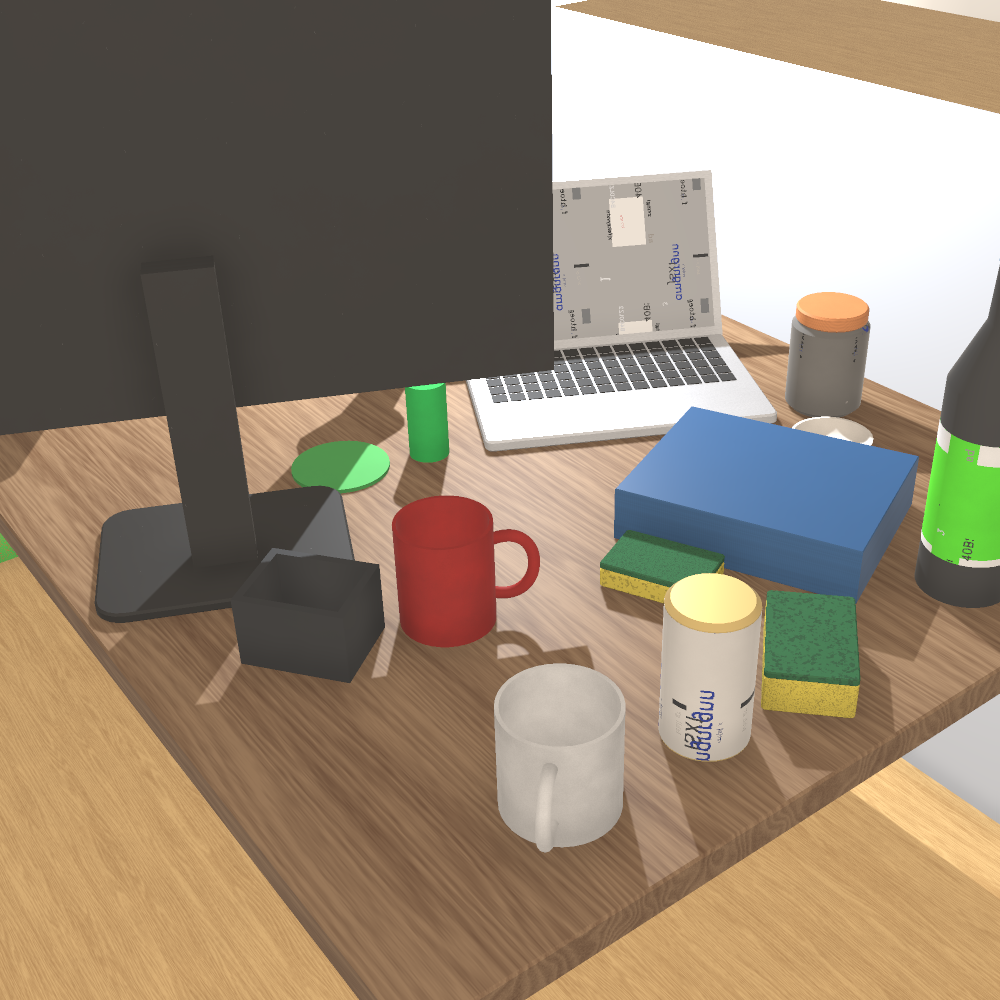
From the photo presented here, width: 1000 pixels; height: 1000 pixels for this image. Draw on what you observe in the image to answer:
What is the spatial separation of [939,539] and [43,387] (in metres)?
0.73

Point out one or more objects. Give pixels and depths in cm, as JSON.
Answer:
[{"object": "mug", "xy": [455, 576], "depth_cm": 102.3}, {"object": "can", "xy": [709, 666], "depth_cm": 88.7}]

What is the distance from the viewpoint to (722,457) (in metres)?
1.20

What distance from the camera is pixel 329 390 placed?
1115 millimetres

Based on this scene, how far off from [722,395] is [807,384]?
9.0 centimetres

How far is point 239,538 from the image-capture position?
1.14m

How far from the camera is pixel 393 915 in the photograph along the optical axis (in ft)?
2.72

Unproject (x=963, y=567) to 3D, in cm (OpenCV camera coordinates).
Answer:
(37.2, 5.4, 106.4)

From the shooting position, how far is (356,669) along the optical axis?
1.03 meters

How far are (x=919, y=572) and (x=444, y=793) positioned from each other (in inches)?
17.86

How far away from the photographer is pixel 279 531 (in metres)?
1.19

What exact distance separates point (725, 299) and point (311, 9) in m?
1.01

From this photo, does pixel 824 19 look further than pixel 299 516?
Yes

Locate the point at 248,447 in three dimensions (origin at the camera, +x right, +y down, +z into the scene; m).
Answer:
(-0.256, -0.053, 1.347)

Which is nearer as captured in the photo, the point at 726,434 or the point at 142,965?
the point at 726,434

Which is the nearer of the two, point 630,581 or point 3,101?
point 3,101

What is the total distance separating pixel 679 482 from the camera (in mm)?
1163

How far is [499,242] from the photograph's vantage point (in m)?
1.08
